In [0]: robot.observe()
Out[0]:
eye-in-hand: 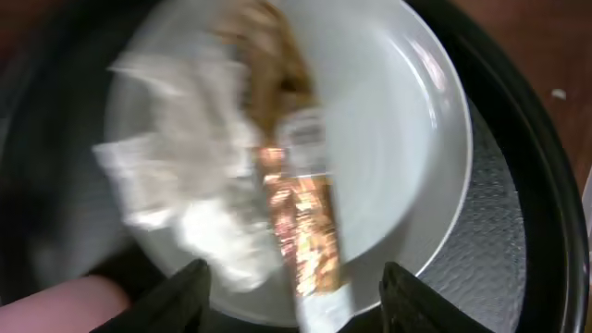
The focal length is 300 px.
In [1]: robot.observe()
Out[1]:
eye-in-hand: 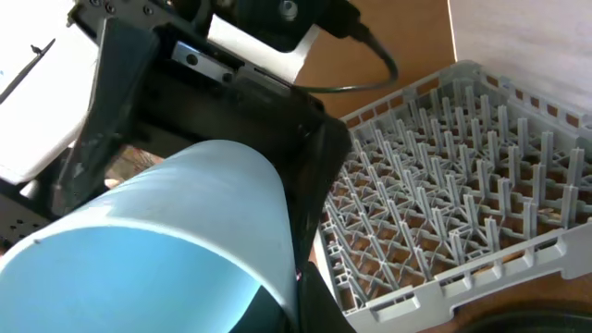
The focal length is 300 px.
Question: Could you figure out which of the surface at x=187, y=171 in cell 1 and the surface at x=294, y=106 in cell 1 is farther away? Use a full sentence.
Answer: Comparing how far the surface at x=187, y=171 in cell 1 and the surface at x=294, y=106 in cell 1 are from the camera, the farther is the surface at x=294, y=106 in cell 1.

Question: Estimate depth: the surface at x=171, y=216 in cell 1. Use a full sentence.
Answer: Seen from the camera, the surface at x=171, y=216 in cell 1 lies at a depth of 6.7 cm.

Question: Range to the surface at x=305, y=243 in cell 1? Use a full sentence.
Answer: The surface at x=305, y=243 in cell 1 appears at a camera distance of 12.2 cm.

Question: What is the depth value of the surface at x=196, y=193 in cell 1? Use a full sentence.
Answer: From the lens, the surface at x=196, y=193 in cell 1 is about 8.1 cm away.

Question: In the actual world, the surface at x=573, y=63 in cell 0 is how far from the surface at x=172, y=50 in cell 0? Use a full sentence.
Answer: Between the surface at x=573, y=63 in cell 0 and the surface at x=172, y=50 in cell 0, the distance is 22.1 cm.

